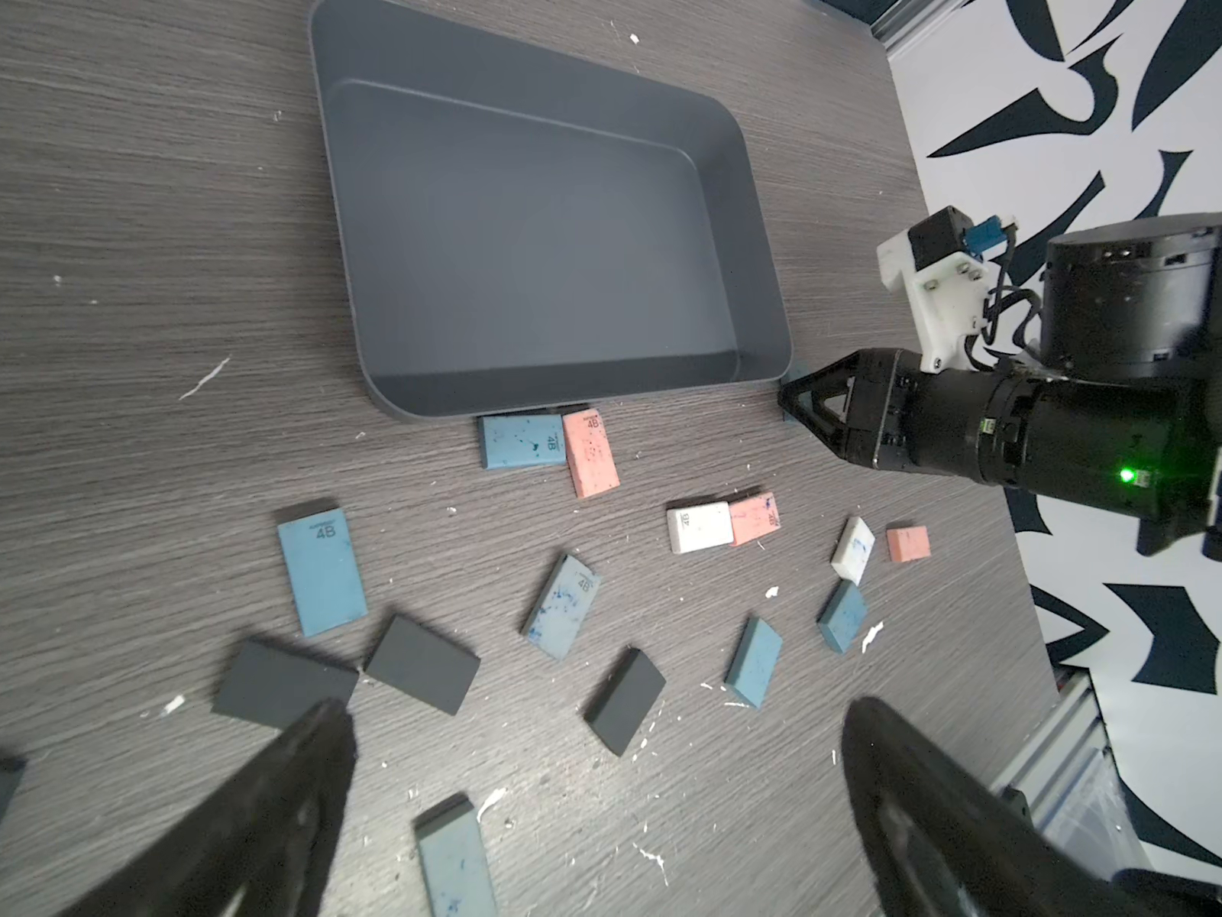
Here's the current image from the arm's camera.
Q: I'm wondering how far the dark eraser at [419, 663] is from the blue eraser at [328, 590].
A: 4.9 cm
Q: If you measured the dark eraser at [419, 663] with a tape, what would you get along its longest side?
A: 4.4 cm
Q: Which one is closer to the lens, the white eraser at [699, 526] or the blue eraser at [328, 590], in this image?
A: The blue eraser
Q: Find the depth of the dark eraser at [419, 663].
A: 22.3 cm
